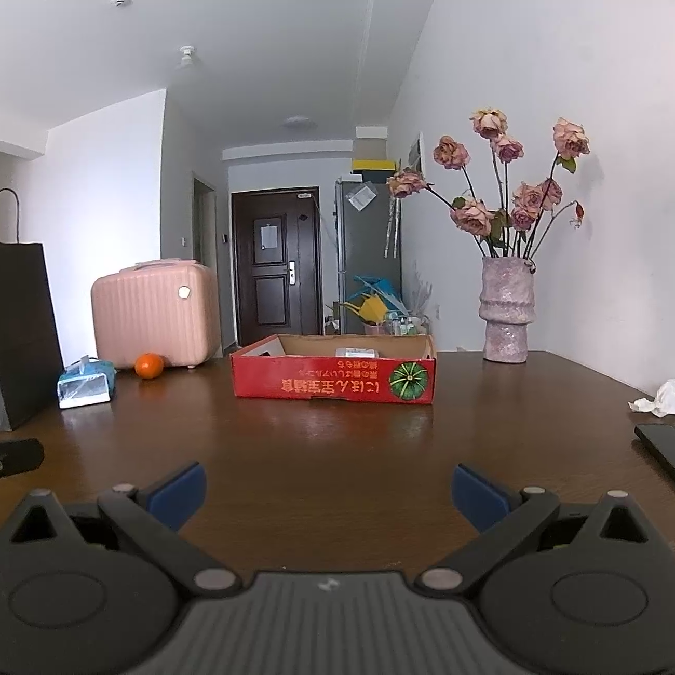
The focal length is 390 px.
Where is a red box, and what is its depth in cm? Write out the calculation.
Position in the image: (281, 366)
Opposite edges: (232, 368), (434, 369)
Size in the image = sqrt((434 - 232)**2 + (369 - 368)**2) = 202 px
Actual size ~ 32.3 cm
Distance from the camera = focal length * actual size / size in the image = 390 * 32.3 / 202 = 62.4 cm
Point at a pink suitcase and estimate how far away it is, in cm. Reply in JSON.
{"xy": [160, 308], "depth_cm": 80.4}
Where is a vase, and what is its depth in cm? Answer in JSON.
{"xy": [505, 301], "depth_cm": 78.9}
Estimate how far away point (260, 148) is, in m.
4.31
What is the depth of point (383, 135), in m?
3.52
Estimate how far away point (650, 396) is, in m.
0.55
